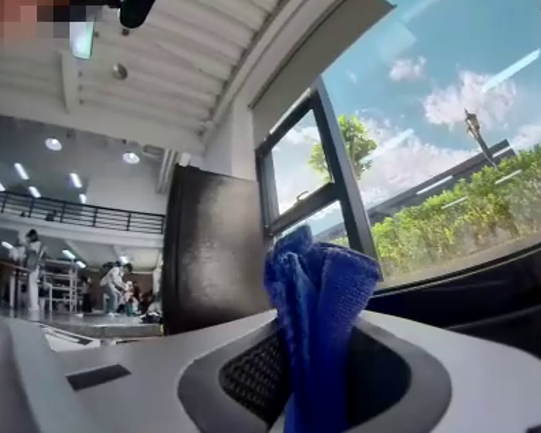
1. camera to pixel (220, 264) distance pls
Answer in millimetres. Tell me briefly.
841 mm.
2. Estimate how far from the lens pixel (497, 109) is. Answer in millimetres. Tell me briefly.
Roughly 508 mm from the viewpoint.
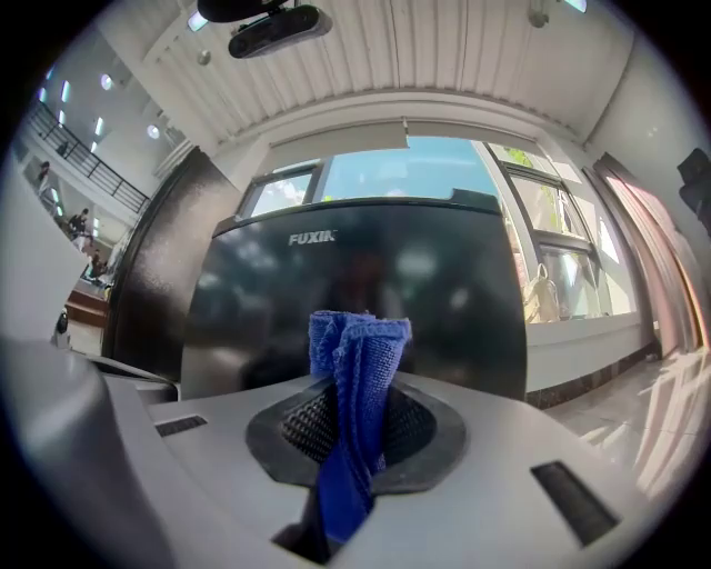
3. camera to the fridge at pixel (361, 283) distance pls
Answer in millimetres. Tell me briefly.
142 mm.
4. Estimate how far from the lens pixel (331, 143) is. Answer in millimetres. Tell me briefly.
Roughly 1467 mm from the viewpoint.
